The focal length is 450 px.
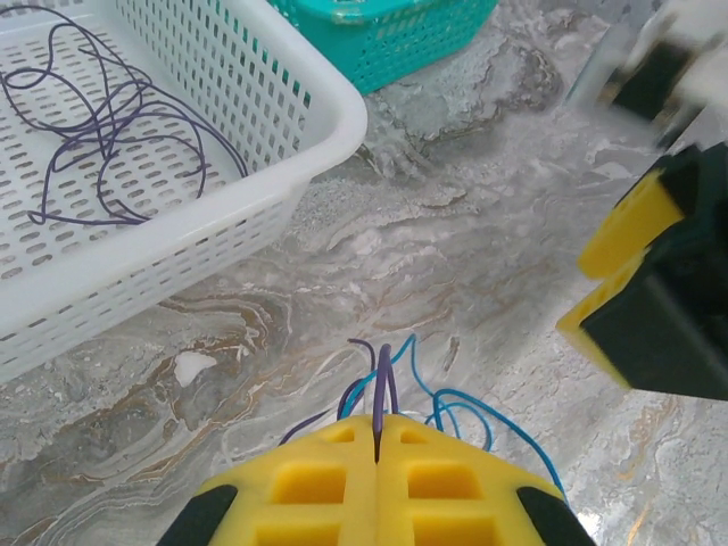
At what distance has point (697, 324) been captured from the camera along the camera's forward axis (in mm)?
150

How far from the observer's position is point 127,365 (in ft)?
0.776

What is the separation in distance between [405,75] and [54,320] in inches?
13.29

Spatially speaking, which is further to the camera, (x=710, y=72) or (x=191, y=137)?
(x=191, y=137)

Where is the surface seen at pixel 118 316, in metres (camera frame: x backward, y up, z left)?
(-0.231, -0.022, 0.131)

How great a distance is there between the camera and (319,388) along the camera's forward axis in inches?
9.69

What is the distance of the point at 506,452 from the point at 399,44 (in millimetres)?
290

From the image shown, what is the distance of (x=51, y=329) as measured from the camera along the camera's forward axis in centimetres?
19.4

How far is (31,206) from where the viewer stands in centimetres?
26.9

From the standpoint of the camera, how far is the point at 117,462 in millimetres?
213

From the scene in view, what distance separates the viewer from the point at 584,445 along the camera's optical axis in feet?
0.825

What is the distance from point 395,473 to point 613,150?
1.362ft

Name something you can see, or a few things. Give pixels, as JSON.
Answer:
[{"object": "dark purple cable", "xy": [382, 381]}]

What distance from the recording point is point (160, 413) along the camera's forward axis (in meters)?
0.227

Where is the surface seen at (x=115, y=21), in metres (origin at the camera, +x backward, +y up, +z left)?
(-0.361, 0.207, 0.208)

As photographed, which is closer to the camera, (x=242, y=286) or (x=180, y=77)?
(x=242, y=286)

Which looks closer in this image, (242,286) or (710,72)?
(710,72)

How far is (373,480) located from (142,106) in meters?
0.346
